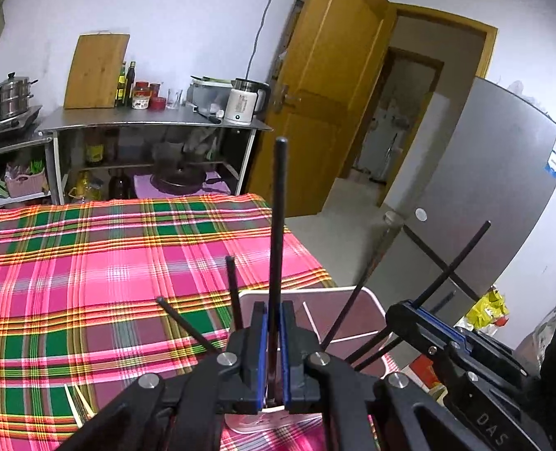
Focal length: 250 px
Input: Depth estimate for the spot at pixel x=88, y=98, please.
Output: 95.5cm
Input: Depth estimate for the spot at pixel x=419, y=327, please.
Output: 12.0cm
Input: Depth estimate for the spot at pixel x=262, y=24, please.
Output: 127.8cm
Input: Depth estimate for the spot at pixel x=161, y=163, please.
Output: 134.7cm
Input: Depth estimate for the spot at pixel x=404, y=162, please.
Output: 260.3cm
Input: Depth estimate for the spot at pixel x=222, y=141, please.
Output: 159.9cm
